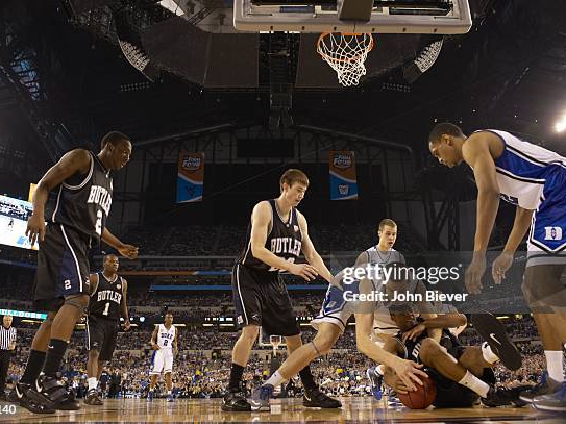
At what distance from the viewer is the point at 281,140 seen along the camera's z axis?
960 inches

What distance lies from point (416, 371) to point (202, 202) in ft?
76.4

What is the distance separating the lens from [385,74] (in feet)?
49.1

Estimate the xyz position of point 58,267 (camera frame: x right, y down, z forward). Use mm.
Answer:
(-1532, 378, 3278)

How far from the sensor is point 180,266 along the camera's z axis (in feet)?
83.0

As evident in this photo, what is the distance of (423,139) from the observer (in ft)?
67.4

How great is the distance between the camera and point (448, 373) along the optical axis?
3293mm

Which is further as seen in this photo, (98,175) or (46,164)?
(46,164)

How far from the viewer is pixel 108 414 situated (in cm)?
400

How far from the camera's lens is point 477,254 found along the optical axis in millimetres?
2854

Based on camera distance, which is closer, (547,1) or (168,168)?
(547,1)

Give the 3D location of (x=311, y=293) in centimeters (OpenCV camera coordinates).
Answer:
(152, 440, 2626)

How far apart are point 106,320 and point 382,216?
19.5 m

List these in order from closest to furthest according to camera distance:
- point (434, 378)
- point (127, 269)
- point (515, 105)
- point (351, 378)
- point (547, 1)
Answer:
1. point (434, 378)
2. point (547, 1)
3. point (515, 105)
4. point (351, 378)
5. point (127, 269)

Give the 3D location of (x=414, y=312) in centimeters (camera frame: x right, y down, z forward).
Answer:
(104, 79, 385)

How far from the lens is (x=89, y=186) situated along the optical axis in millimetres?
3520

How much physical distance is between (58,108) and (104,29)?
5096 millimetres

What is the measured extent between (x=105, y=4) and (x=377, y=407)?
10.3m

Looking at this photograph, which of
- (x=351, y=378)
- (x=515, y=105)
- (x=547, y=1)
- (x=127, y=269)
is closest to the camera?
(x=547, y=1)

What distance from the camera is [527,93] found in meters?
14.8

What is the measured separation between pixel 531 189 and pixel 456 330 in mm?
2059

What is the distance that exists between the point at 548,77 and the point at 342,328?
13.5 m

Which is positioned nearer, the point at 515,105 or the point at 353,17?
the point at 353,17
